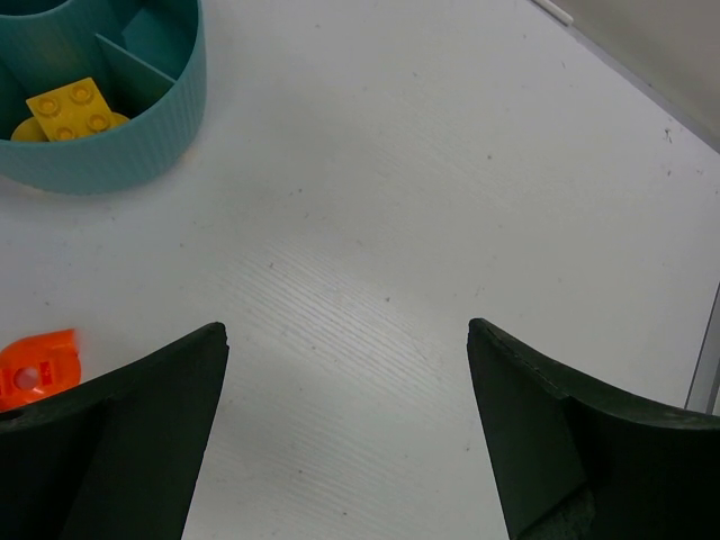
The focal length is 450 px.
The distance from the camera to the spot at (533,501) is 9.2 centimetres.
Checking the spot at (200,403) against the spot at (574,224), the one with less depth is the spot at (200,403).
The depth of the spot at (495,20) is 40.2 centimetres.
